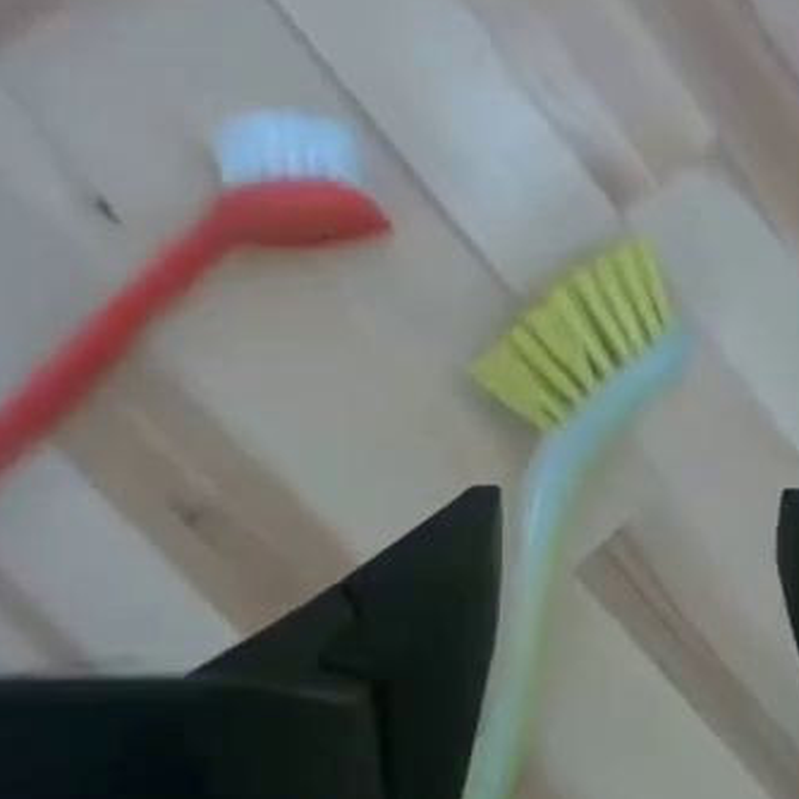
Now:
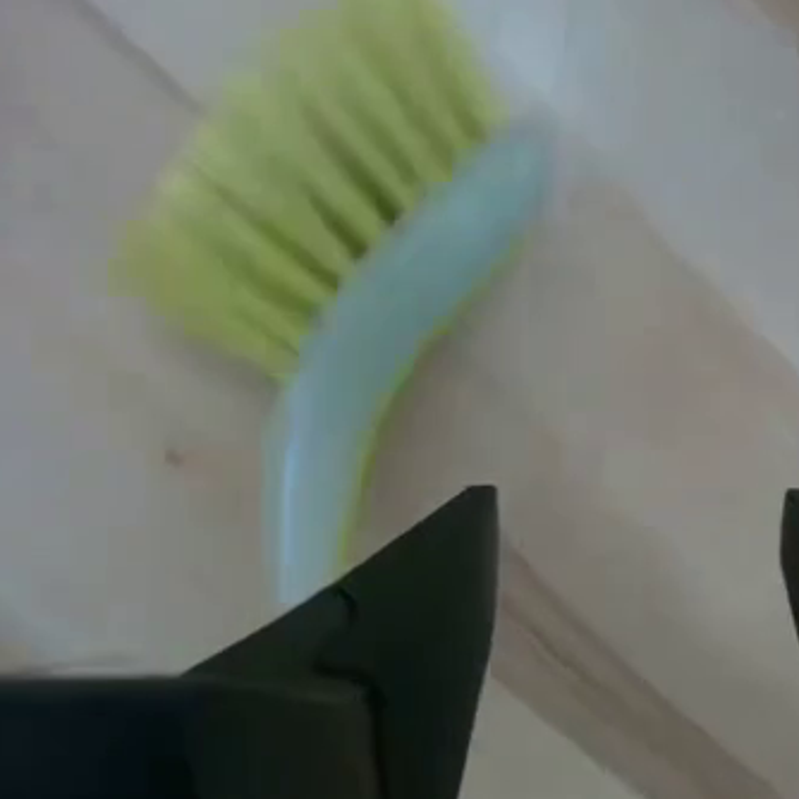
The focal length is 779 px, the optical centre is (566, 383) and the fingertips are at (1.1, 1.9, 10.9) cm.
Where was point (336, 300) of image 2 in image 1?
[584, 400]
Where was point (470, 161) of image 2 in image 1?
[658, 341]
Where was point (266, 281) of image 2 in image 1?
[550, 385]
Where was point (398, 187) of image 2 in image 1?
[623, 349]
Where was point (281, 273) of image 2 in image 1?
[558, 382]
